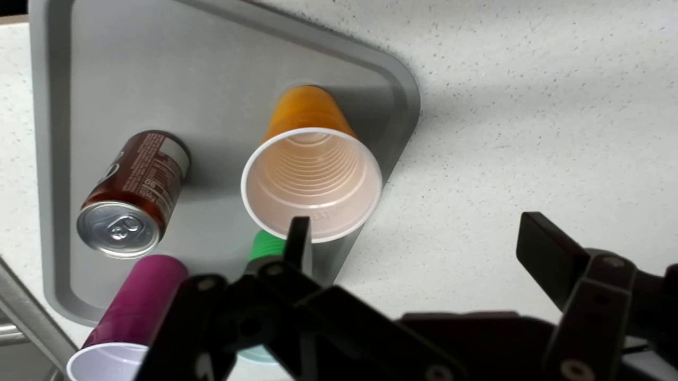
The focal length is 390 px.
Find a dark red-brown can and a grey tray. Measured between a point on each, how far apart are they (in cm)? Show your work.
Dark red-brown can: pixel (143, 180), depth ≈ 28.3 cm
Grey tray: pixel (212, 42), depth ≈ 30.7 cm
Gap in the image plane ≈ 11.8 cm
Depth gap = 30.7 − 28.3 = 2.4 cm
Distance = √(gap in the image plane² + depth gap²) = √(11.8² + 2.4²) = 12.0 cm
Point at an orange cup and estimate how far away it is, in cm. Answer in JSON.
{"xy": [310, 109], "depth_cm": 27.3}
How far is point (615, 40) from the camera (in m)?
0.346
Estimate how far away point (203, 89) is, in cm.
32.8
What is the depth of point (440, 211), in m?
0.442
